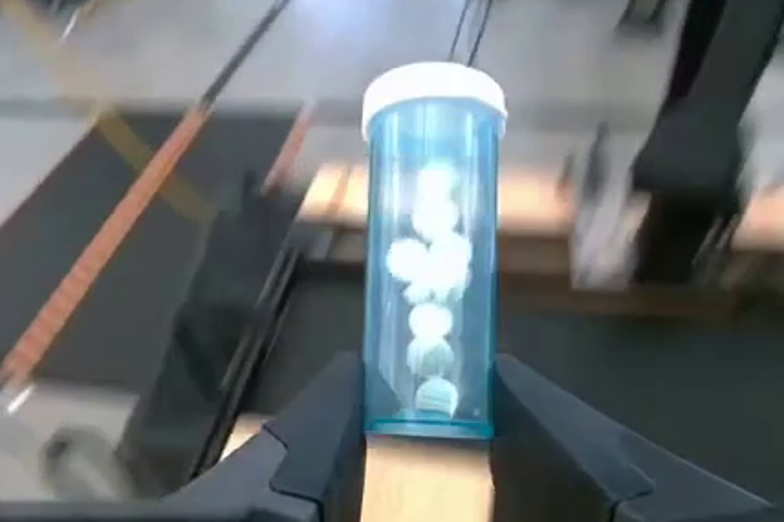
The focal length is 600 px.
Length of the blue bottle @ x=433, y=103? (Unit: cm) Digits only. 6.3
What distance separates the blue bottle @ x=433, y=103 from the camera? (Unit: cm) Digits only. 10.2
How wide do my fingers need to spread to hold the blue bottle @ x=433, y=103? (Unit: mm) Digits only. 22
